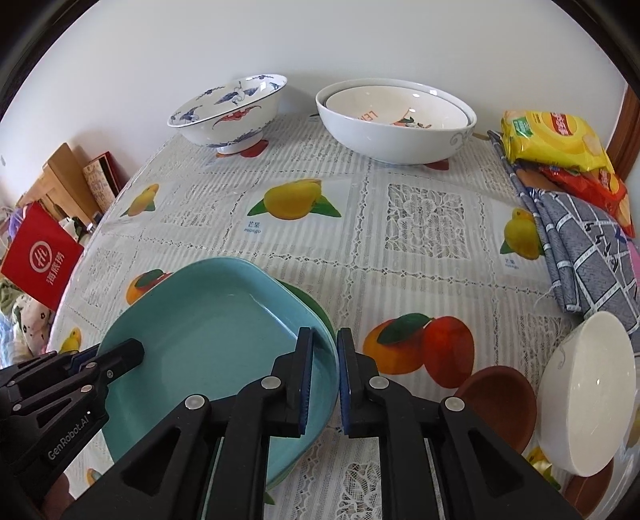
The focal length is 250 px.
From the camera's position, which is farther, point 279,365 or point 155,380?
point 155,380

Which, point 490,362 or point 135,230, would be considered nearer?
point 490,362

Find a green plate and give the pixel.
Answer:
[312, 304]

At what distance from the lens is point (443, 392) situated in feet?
0.454

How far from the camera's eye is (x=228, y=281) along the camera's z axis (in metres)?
0.154

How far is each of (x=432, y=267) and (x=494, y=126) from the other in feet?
1.130

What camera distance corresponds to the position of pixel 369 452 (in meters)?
0.124

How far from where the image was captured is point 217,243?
0.219m

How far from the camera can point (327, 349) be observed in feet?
0.358

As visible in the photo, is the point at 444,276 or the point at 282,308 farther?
the point at 444,276

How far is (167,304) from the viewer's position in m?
0.143

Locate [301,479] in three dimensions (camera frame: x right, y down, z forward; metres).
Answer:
(-0.015, 0.133, 0.117)

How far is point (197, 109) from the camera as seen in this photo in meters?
0.293

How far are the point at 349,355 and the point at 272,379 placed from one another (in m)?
0.030

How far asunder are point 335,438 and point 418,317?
10.2 centimetres

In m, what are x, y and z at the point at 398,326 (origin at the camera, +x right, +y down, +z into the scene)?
(0.052, 0.037, 0.166)

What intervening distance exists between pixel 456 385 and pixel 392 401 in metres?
0.109

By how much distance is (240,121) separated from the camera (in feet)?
0.789
